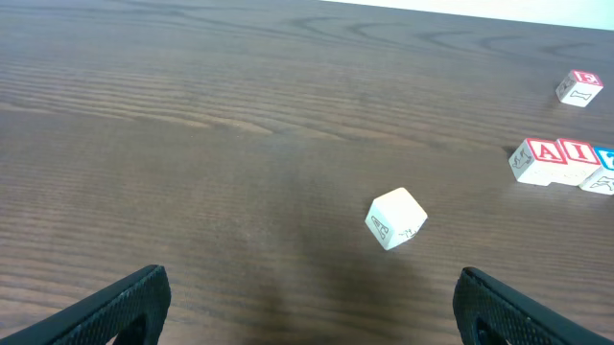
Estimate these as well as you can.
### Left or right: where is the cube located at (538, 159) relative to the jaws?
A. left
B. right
B

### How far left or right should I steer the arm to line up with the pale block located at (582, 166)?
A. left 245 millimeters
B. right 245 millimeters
B

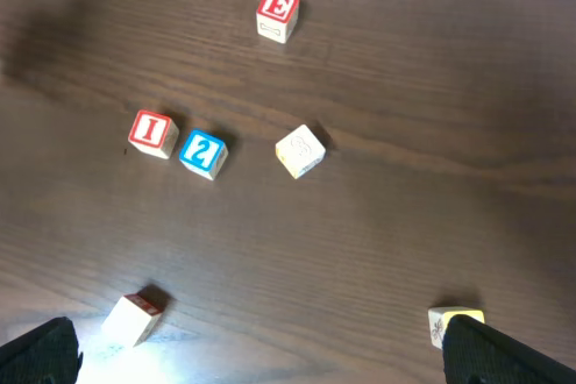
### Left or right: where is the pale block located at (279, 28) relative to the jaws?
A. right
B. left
A

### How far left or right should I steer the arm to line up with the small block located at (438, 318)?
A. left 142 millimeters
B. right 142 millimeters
B

